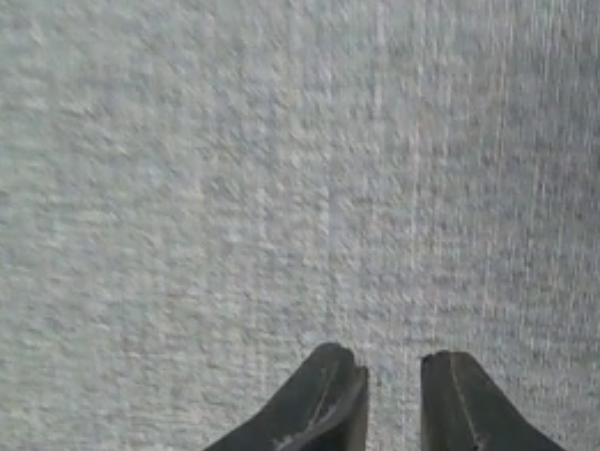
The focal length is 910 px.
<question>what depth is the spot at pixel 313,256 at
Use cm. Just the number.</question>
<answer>21.0</answer>
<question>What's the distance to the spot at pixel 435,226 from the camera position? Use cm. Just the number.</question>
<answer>20.0</answer>
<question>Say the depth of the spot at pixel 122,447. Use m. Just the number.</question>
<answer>0.243</answer>
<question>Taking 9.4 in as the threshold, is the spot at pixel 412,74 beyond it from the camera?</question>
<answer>no</answer>
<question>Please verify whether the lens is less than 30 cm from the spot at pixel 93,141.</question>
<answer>yes</answer>
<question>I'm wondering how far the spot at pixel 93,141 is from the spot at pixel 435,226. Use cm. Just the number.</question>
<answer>8.1</answer>
